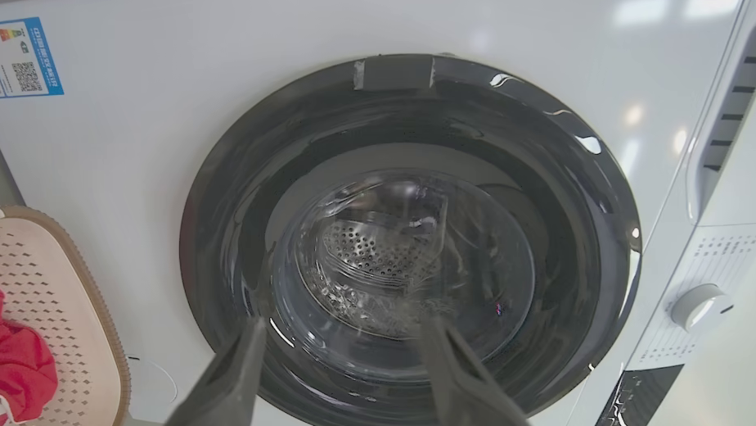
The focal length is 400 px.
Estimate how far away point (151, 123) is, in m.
0.39
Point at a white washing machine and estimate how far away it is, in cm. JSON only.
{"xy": [352, 160], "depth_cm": 38.3}
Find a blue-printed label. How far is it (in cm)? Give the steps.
Location: (2, 48)
Endpoints: (2, 22), (12, 96)
Span in the image = √((12 − 2)² + (96 − 22)²) = 75 px
Real span ≈ 6.8 cm
Distance = focal length × real span ÷ span in the image = 400 × 6.8 ÷ 75 = 36.3 cm
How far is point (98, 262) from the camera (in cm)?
48.8
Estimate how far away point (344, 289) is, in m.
0.52
